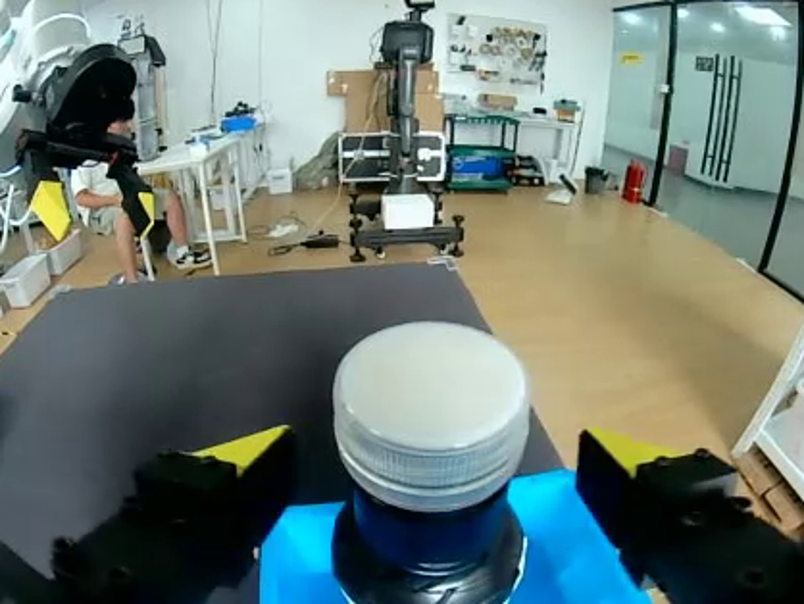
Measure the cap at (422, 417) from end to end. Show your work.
Real size ≈ 3.5 cm
Edge pixels: (335, 417), (527, 417)
Size in the image = 527 - 335 = 192 px
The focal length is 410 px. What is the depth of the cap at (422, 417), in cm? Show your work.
Distance = focal length × real size / size in the image = 410 × 3.5 / 192 = 7.5 cm
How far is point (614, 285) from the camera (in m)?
2.316
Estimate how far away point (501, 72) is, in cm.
393.1
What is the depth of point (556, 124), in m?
4.169
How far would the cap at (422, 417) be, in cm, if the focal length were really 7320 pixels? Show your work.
Distance = focal length × real size / size in the image = 7320 × 3.5 / 192 = 133.4 cm
